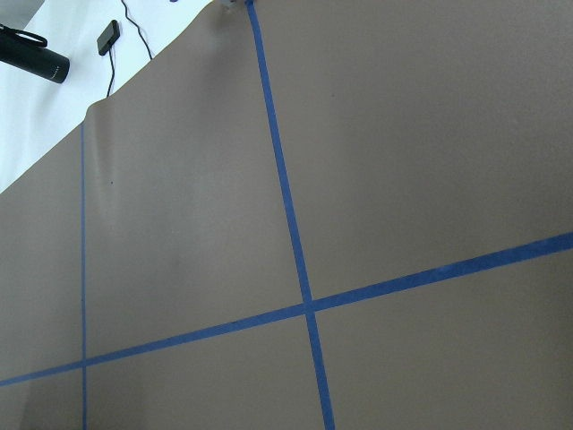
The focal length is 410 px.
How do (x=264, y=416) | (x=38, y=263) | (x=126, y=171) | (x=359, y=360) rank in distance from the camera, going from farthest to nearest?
1. (x=38, y=263)
2. (x=126, y=171)
3. (x=264, y=416)
4. (x=359, y=360)

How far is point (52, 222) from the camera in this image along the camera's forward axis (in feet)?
2.379

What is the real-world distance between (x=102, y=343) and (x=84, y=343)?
50 mm

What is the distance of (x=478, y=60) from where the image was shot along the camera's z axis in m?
0.314

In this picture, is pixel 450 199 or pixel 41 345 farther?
pixel 41 345

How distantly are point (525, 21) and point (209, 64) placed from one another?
1.157 ft

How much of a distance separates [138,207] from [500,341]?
462 mm

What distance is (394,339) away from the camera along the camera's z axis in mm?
320

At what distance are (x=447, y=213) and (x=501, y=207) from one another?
1.47 inches

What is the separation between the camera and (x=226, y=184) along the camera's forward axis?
465 mm

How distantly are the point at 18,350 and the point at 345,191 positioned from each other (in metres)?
0.691

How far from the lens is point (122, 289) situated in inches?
22.02

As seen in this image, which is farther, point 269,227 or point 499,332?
point 269,227

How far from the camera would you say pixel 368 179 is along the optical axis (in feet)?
1.168

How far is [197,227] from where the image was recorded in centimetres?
48.4

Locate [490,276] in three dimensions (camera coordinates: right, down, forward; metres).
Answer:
(0.141, 0.043, 0.286)

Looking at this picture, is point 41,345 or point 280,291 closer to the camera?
point 280,291

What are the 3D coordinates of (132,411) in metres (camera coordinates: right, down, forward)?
(-0.189, 0.242, 0.505)

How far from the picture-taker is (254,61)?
18.44 inches

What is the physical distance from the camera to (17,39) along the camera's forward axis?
0.993 m

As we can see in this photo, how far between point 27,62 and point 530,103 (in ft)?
3.704

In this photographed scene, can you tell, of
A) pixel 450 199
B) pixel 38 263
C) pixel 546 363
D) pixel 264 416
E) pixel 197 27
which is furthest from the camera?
pixel 38 263

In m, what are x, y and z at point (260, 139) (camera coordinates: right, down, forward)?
(-0.028, -0.080, 0.443)
